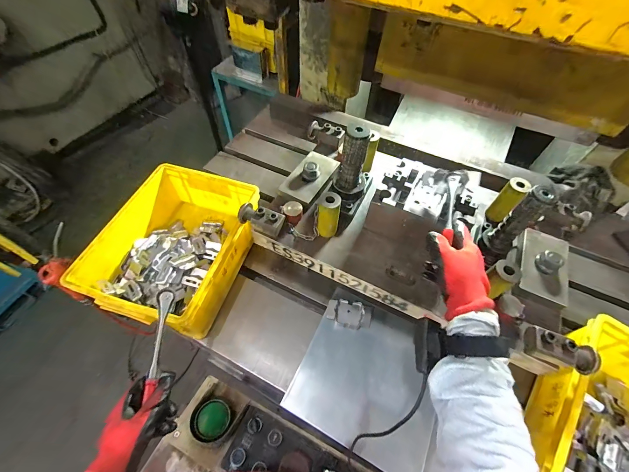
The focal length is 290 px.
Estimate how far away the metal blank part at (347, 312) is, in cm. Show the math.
Endpoints: (325, 310), (371, 318)
Real size ≈ 9.9 cm
Size in the image = √((371 − 325)² + (318 − 310)²) = 47 px
Distance = focal length × real size / size in the image = 290 × 9.9 / 47 = 61.1 cm
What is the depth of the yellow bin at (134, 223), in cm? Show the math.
Endpoints: (201, 171), (129, 318)
Real size ≈ 36.5 cm
Size in the image = √((201 − 129)² + (318 − 171)²) = 164 px
Distance = focal length × real size / size in the image = 290 × 36.5 / 164 = 64.5 cm
